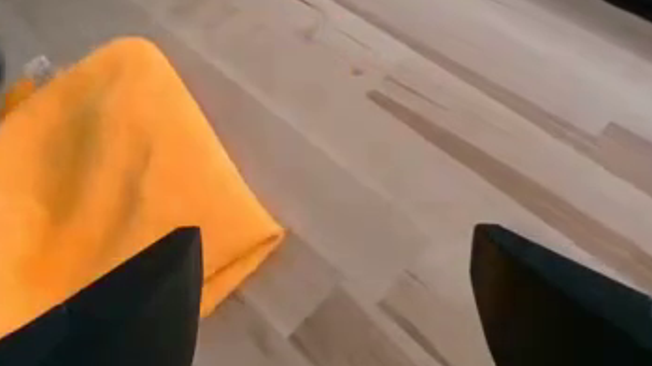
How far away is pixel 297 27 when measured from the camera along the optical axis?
0.409 metres

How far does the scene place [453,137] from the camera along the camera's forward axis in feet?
1.160

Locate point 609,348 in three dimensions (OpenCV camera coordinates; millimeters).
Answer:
(32, 18, 71)

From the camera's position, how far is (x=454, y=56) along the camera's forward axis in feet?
1.239

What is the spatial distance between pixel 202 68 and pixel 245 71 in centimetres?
3.2

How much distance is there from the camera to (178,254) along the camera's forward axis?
9.1cm

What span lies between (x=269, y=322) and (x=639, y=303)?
261 mm

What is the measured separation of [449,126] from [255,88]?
0.126 metres

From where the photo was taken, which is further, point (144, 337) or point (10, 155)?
point (10, 155)

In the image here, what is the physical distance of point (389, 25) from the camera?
0.397 meters

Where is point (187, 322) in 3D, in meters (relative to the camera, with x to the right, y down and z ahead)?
(-0.022, 0.021, 0.094)

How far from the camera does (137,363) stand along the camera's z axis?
0.239 feet

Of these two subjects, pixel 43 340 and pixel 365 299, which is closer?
pixel 43 340

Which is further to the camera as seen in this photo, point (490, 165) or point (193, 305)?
point (490, 165)

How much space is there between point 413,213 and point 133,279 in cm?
26.5

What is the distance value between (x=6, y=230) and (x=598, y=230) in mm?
285

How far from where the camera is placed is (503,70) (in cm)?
36.8

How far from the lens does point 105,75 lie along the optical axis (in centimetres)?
27.8

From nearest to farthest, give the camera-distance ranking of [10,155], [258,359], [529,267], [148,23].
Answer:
[529,267]
[10,155]
[258,359]
[148,23]

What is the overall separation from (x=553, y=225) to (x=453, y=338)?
8.0 cm

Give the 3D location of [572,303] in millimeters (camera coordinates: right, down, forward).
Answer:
(30, 15, 78)

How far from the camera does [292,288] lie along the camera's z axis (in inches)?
12.93

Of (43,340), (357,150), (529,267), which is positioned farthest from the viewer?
(357,150)
